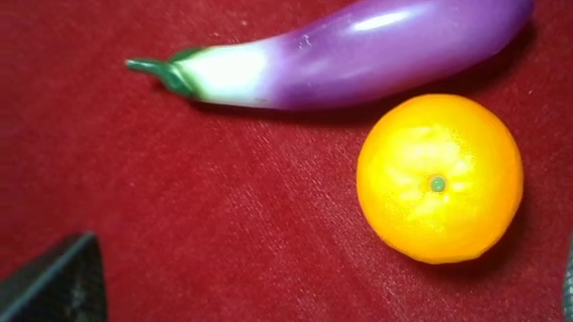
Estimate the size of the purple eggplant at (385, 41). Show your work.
True size ~ 17.8 cm
Opposite edges: (187, 98), (533, 0)
Apparent size = sqrt((533 - 187)**2 + (98 - 0)**2) = 360 px
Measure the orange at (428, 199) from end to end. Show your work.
True size ~ 7.2 cm
Opposite edges: (402, 252), (477, 103)
Apparent size = sqrt((477 - 402)**2 + (252 - 103)**2) = 167 px
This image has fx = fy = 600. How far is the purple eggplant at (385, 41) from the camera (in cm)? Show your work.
Distance from the camera = focal length * true size / apparent size = 600 * 17.8 / 360 = 29.7 cm
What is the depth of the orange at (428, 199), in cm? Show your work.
Distance from the camera = focal length * true size / apparent size = 600 * 7.2 / 167 = 25.9 cm
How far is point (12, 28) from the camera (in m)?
0.36
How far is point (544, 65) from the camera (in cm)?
30.7
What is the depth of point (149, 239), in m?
0.34
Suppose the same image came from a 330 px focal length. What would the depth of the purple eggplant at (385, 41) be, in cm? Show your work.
Distance from the camera = focal length * true size / apparent size = 330 * 17.8 / 360 = 16.3 cm
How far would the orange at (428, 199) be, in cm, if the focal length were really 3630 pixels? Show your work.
Distance from the camera = focal length * true size / apparent size = 3630 * 7.2 / 167 = 156.5 cm
